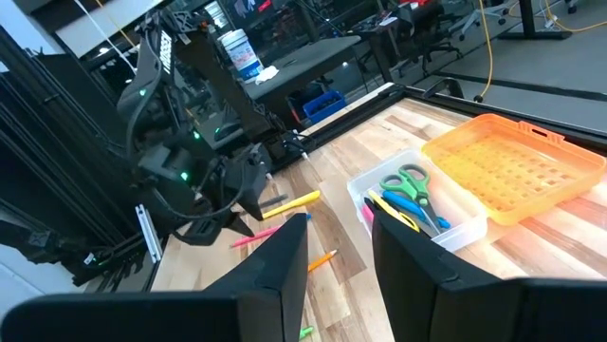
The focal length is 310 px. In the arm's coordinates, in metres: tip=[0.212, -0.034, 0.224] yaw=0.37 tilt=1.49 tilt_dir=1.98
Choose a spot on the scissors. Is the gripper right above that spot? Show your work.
Scissors: at (412, 185)
Spot straight below the gripper: below the image
Offset right in the image ~ 0.053 m
Offset up in the image ~ 0.319 m
Image right, in the arm's axes = (cos(yaw), sin(yaw)) = (cos(0.37), sin(0.37)) = (0.932, 0.362)
Image up, in the arm's axes = (-sin(yaw), cos(yaw)) = (-0.362, 0.932)
Move = offset right * image right + offset up * image up = 0.053 * (0.932, 0.362) + 0.319 * (-0.362, 0.932) = (-0.066, 0.316) m
Target = tip + move = (0.212, -0.034) + (-0.066, 0.316) = (0.146, 0.282) m
Length of the move = sqrt((-0.066)**2 + 0.316**2) = 0.323 m
Lined up (within 0.02 m)? 0.323 >= 0.02, so no
